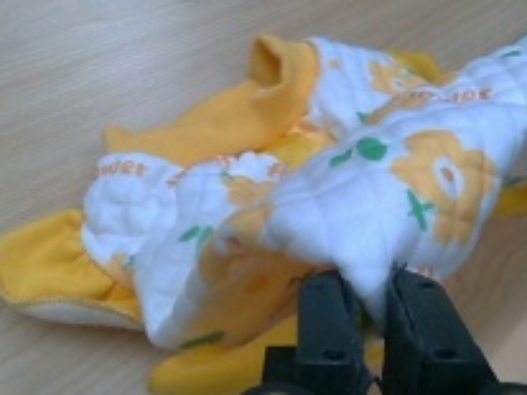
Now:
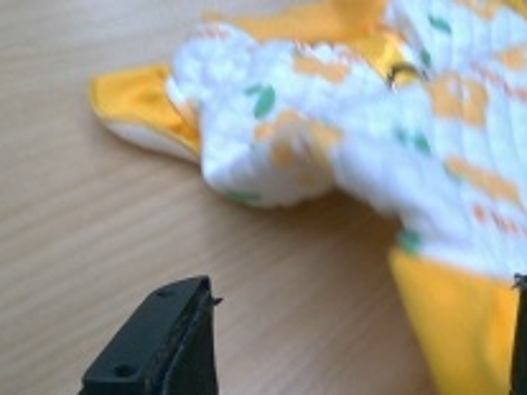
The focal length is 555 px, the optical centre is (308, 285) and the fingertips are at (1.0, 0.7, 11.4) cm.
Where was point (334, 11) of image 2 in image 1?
[254, 114]
